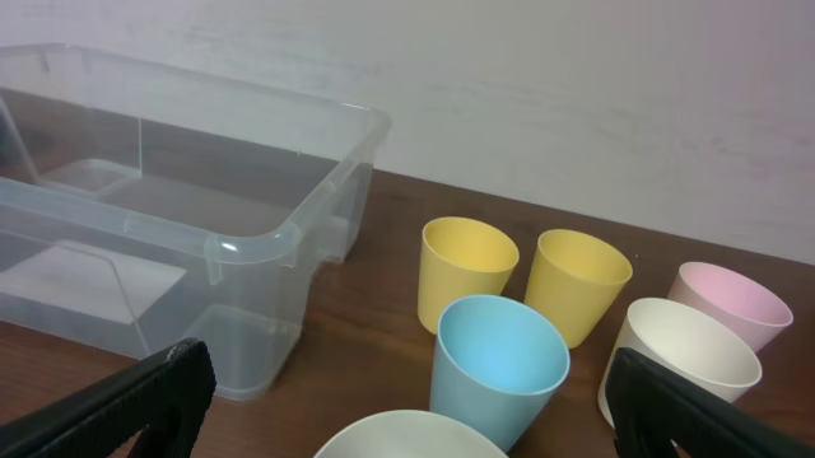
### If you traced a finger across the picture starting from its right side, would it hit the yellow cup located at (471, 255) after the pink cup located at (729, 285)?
yes

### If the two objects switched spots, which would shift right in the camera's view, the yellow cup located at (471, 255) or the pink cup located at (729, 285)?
the yellow cup

